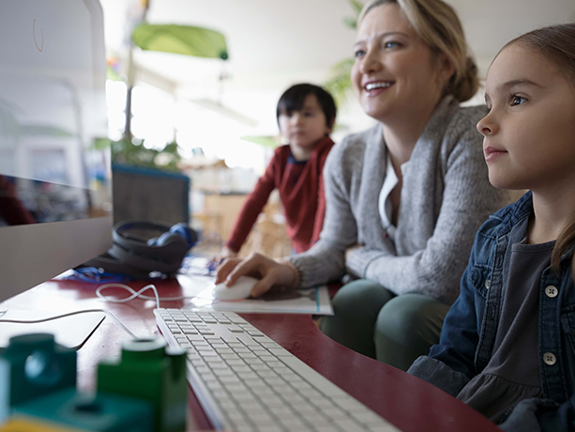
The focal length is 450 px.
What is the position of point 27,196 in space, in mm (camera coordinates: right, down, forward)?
(-271, -20, 470)

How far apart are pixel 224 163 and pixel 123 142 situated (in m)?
4.19

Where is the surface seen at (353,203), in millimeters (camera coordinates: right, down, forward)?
(171, -33, 1164)

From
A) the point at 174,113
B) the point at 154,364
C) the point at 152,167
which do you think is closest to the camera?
the point at 154,364

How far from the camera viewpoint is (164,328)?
542 mm

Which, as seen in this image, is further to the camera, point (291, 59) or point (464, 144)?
point (291, 59)

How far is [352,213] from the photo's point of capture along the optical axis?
120 cm

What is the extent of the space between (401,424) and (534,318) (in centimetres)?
32

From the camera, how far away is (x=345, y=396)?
36cm

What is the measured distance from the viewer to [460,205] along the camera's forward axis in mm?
887

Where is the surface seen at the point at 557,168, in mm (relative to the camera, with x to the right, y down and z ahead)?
(350, -61, 575)

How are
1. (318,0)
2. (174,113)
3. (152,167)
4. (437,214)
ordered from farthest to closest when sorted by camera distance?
(174,113), (318,0), (152,167), (437,214)

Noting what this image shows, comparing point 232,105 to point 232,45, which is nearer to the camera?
point 232,45

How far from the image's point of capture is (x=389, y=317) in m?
0.81

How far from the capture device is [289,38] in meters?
5.98

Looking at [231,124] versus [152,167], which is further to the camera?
[231,124]

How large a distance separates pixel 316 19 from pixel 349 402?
5.46 meters

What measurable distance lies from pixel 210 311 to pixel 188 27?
1.69m

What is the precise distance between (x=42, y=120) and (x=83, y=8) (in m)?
0.28

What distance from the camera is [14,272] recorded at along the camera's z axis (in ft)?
1.42

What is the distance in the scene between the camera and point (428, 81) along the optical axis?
107 centimetres

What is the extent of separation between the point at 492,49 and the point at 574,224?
21.7 feet

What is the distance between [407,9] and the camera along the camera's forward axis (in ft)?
3.40
